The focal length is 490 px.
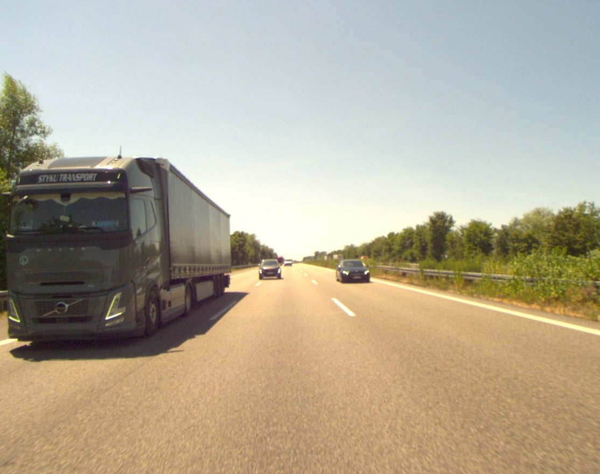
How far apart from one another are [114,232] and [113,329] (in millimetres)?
1792

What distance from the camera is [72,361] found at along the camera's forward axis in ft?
27.2

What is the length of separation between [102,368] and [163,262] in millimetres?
3919

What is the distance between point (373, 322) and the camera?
40.8 ft

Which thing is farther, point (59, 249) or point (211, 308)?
point (211, 308)

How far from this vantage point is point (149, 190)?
10.8 m

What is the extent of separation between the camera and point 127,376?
7147 mm

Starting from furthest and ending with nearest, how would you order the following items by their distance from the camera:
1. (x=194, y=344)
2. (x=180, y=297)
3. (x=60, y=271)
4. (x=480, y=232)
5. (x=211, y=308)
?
(x=480, y=232) > (x=211, y=308) > (x=180, y=297) > (x=194, y=344) > (x=60, y=271)

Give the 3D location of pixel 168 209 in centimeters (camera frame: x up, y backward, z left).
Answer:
(64, -1180, 319)

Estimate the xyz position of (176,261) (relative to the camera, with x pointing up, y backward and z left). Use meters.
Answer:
(-0.66, -12.59, 3.21)

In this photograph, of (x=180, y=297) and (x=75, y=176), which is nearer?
(x=75, y=176)

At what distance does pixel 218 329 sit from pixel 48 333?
4.05 metres

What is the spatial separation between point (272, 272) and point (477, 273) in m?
20.0

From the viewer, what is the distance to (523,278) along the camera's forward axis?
16335 mm

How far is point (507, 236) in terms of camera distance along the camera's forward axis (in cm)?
6932

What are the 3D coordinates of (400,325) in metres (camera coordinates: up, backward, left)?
(-2.15, -11.82, -2.42)

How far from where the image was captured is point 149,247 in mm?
10271

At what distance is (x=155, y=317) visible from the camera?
1047cm

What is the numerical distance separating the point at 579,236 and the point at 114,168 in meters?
53.5

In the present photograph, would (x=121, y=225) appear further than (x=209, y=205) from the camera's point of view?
No

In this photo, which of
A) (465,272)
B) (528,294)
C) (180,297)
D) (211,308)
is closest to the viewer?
(180,297)

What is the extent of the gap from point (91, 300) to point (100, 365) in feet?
4.50

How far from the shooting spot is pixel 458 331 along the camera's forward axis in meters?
10.6
